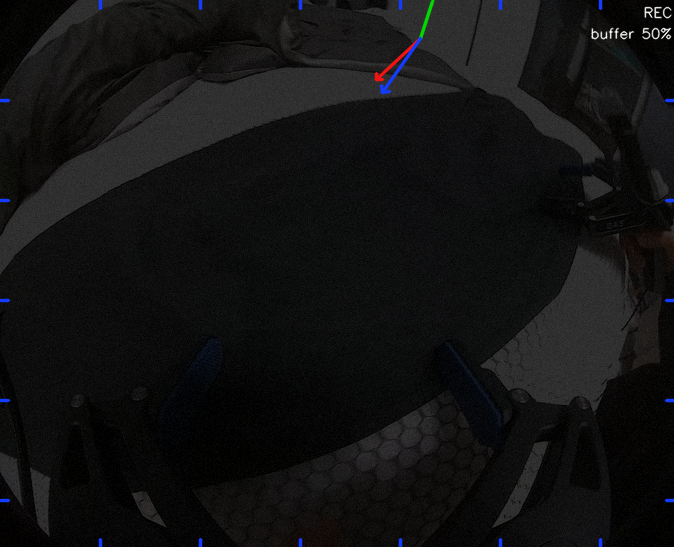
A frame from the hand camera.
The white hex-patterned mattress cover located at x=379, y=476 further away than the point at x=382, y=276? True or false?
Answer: false
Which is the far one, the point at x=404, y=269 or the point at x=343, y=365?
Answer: the point at x=404, y=269
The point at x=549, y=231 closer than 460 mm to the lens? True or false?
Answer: true
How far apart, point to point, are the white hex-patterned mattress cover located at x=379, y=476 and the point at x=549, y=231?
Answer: 264 mm
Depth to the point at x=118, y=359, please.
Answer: 120 mm
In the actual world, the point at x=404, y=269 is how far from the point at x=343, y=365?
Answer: 68 mm
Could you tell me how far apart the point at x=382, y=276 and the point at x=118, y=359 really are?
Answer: 183 mm
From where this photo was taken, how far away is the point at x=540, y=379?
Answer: 125 mm
